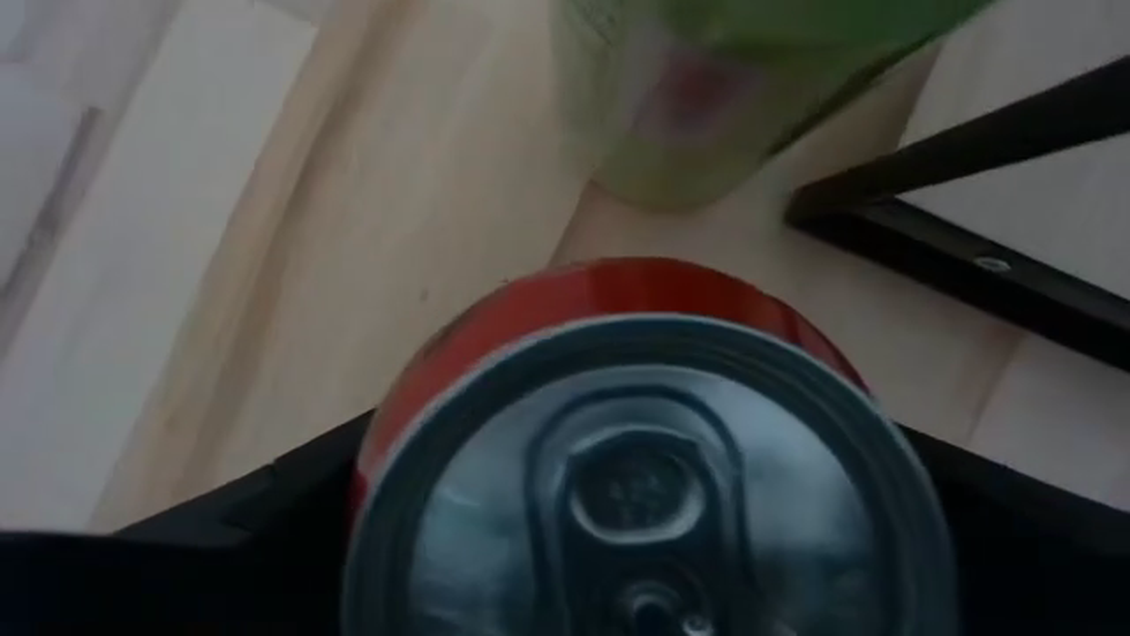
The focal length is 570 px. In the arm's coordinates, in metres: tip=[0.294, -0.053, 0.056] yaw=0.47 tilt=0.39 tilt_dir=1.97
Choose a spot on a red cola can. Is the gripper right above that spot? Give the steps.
Red cola can: pixel (641, 474)
Going straight down, the gripper lands at: (621, 423)
Offset right in the picture: about -0.004 m
Offset up in the picture: about 0.001 m
Picture right, in the arm's axes = (cos(yaw), sin(yaw)) = (cos(0.47), sin(0.47)) = (0.892, 0.453)
Picture up, in the arm's axes = (-sin(yaw), cos(yaw)) = (-0.453, 0.892)
Move = offset right * picture right + offset up * picture up = -0.004 * (0.892, 0.453) + 0.001 * (-0.453, 0.892) = (-0.004, -0.001) m
New position = tip + move = (0.294, -0.053) + (-0.004, -0.001) = (0.290, -0.054) m
Length of the move = sqrt((-0.004)^2 + (-0.001)^2) = 0.004 m
Lined up (within 0.02 m)? 0.004 < 0.02, so yes
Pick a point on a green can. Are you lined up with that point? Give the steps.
Green can: pixel (700, 80)
Going straight down, the gripper lands at: (621, 423)
Offset right in the picture: about 0.007 m
Offset up in the picture: about 0.052 m
Picture right, in the arm's axes = (cos(yaw), sin(yaw)) = (cos(0.47), sin(0.47)) = (0.892, 0.453)
Picture up, in the arm's axes = (-sin(yaw), cos(yaw)) = (-0.453, 0.892)
Move = offset right * picture right + offset up * picture up = 0.007 * (0.892, 0.453) + 0.052 * (-0.453, 0.892) = (-0.017, 0.050) m
New position = tip + move = (0.294, -0.053) + (-0.017, 0.050) = (0.277, -0.003) m
Length of the move = sqrt((-0.017)^2 + 0.050^2) = 0.053 m
Lined up (within 0.02 m)? 0.053 >= 0.02, so no
